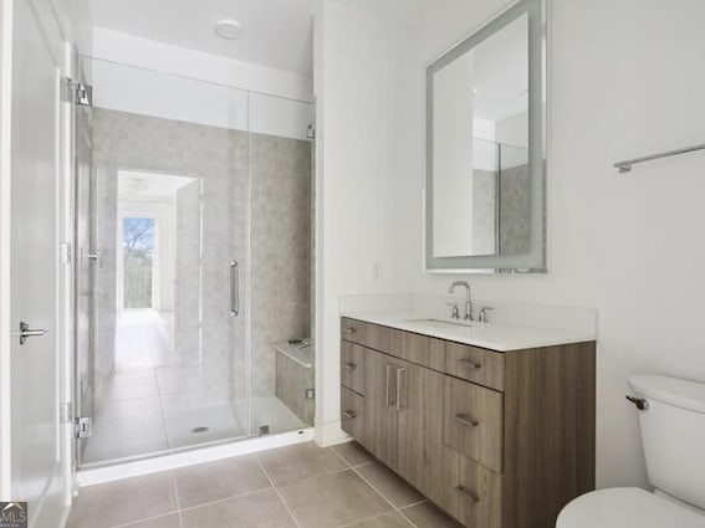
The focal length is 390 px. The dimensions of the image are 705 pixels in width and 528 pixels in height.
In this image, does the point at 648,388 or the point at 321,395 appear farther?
the point at 321,395

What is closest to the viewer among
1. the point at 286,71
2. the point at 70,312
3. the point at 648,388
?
the point at 648,388

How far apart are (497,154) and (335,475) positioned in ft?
6.46

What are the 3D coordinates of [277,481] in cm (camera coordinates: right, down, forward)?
(-40, 117, 209)

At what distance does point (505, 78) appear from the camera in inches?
80.6

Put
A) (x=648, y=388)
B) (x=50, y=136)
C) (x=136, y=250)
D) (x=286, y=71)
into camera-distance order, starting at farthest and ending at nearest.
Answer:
1. (x=286, y=71)
2. (x=136, y=250)
3. (x=50, y=136)
4. (x=648, y=388)

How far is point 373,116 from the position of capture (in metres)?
2.75

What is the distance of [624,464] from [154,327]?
2775mm

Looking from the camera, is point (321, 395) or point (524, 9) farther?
point (321, 395)

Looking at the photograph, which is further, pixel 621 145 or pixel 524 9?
pixel 524 9

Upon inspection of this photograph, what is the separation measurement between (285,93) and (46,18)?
6.80 feet

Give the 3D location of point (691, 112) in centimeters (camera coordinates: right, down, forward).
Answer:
(119, -53, 138)

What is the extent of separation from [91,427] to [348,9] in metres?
3.13

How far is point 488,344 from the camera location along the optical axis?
1473 mm

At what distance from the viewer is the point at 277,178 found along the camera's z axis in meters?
3.24

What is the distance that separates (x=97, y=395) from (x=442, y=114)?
2.89 metres

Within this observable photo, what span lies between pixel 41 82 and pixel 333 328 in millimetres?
1889

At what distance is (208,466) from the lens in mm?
2259

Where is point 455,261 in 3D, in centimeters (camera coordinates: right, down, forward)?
(63, -2, 240)

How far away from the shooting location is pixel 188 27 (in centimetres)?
278

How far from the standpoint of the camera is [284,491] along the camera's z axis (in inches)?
78.4

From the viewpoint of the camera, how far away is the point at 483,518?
1483 millimetres

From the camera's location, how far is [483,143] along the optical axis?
221 centimetres
